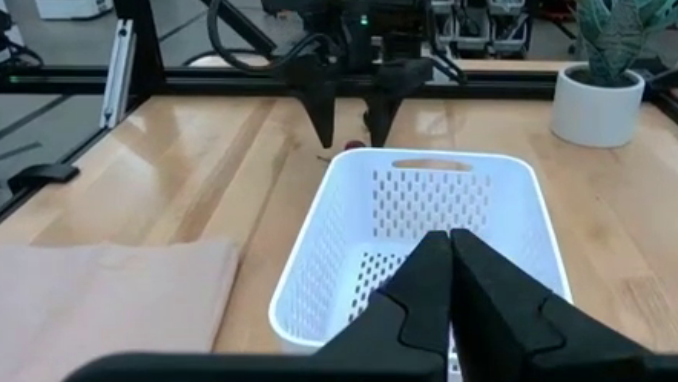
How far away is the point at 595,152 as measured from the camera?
1.837 ft

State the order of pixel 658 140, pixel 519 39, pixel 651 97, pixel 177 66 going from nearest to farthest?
1. pixel 658 140
2. pixel 651 97
3. pixel 177 66
4. pixel 519 39

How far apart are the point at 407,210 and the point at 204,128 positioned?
0.353 metres

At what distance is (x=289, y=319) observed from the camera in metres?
0.269

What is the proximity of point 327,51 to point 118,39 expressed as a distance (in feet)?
1.286

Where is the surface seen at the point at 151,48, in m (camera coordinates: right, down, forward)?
(-0.268, -0.206, 0.739)

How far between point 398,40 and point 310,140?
181 millimetres

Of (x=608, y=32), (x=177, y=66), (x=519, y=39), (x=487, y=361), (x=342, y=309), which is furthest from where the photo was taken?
(x=519, y=39)

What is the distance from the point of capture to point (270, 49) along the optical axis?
72.7cm

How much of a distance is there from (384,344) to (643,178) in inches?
21.90

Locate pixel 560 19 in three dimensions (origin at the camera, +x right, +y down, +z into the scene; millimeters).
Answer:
(2200, -1705, 4609)

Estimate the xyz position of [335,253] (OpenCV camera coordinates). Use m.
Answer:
(-0.002, 0.046, 0.371)

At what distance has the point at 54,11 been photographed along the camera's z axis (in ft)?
16.285

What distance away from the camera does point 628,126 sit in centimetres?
56.7

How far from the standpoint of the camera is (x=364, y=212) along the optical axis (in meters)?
0.415

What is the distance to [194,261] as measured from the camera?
41.7cm

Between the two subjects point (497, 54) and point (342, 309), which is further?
point (497, 54)

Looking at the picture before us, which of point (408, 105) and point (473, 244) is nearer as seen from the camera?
point (473, 244)

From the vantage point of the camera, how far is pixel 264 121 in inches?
26.56

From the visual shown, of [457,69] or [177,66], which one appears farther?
[177,66]

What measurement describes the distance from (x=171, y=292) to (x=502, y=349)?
0.363m

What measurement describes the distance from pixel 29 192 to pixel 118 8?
29.8 cm

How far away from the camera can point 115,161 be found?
591mm
